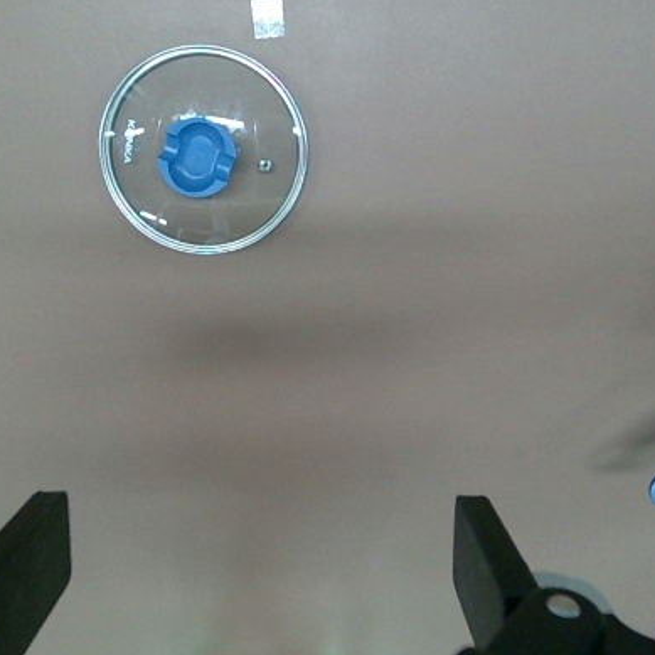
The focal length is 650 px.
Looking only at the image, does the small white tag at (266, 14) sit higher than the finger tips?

yes

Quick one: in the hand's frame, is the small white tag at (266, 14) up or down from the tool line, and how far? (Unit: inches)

up: 8.9 inches

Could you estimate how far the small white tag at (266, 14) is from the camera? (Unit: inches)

20.5 inches

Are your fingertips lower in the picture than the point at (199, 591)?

no

